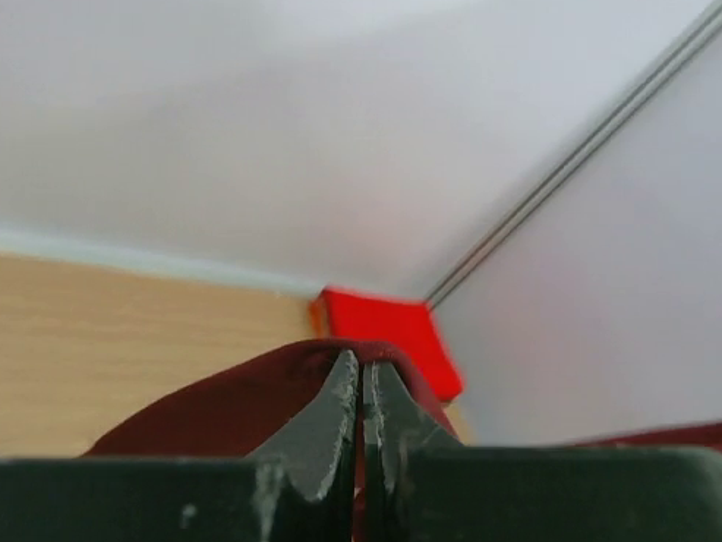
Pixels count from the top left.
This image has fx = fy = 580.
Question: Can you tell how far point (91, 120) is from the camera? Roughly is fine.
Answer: approximately 28in

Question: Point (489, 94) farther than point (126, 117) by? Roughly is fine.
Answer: approximately 6in

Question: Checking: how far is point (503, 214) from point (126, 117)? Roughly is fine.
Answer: approximately 27in

